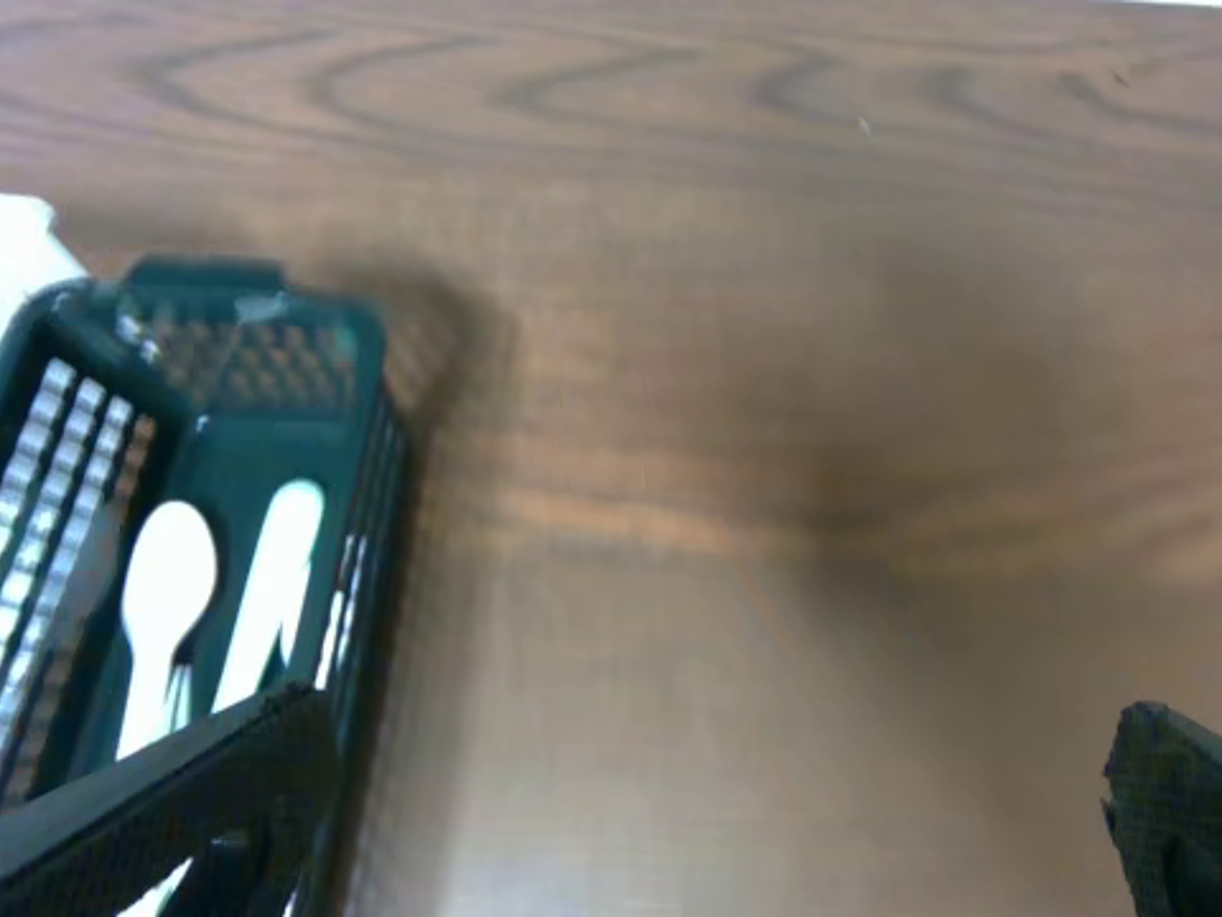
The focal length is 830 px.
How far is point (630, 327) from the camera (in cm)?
39.0
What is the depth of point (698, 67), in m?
0.46
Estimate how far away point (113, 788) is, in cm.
6.9
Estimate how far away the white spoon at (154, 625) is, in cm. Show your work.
Physical span: about 8.3 cm
Endpoints: (122, 721), (193, 509)
Span in pixels = sqrt((193 - 122)^2 + (721 - 509)^2) = 224 px
Distance = focal length * physical span / span in pixels = 830 * 8.3 / 224 = 30.8 cm
